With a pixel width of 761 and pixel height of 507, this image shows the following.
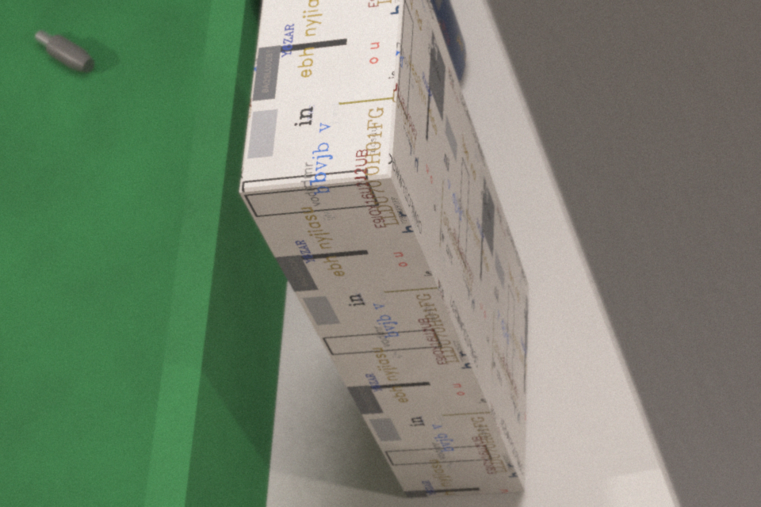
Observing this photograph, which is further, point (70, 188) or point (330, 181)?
point (70, 188)

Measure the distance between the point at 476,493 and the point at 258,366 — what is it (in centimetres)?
9.0

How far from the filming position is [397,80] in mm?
482

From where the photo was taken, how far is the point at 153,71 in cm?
76.2

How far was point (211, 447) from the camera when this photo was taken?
59.0 centimetres

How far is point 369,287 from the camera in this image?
0.512 m

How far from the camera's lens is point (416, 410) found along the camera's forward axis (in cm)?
57.2

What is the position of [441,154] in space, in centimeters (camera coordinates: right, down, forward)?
(1.8, -2.9, 52.9)

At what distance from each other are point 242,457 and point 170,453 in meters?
0.051

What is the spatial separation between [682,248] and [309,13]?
4.120ft

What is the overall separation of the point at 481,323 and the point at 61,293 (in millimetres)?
211

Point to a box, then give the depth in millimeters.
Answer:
(392, 235), 488 millimeters

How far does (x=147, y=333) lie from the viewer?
2.262ft

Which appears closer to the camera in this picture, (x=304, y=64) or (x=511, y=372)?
(x=304, y=64)

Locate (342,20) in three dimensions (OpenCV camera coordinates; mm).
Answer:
(-10, -64, 498)

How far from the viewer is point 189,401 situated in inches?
22.88

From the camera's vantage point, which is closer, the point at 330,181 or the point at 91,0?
the point at 330,181

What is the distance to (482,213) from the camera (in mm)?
585
